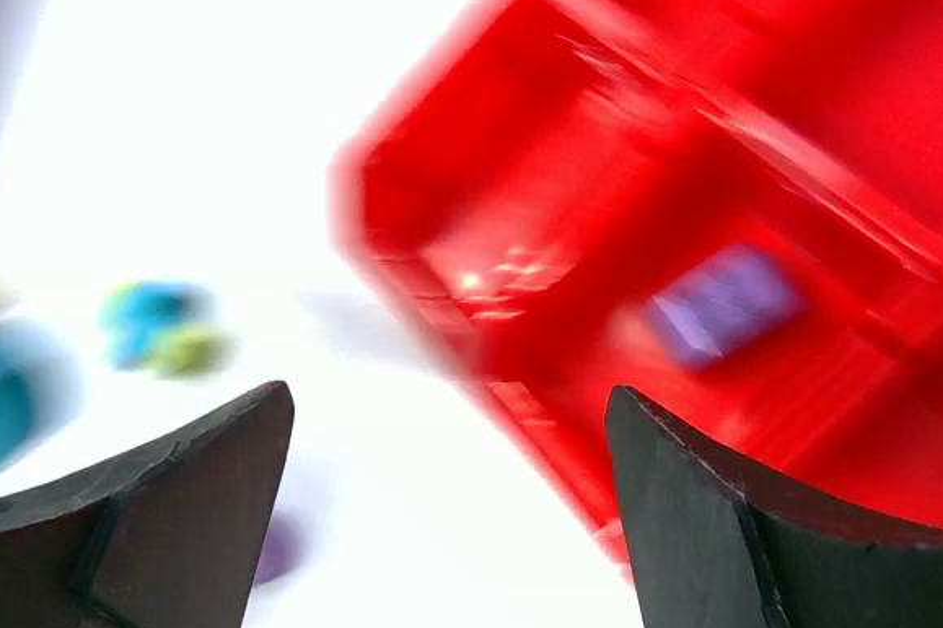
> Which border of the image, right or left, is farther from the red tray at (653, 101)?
Left
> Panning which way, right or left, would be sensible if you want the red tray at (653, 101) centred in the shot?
Right
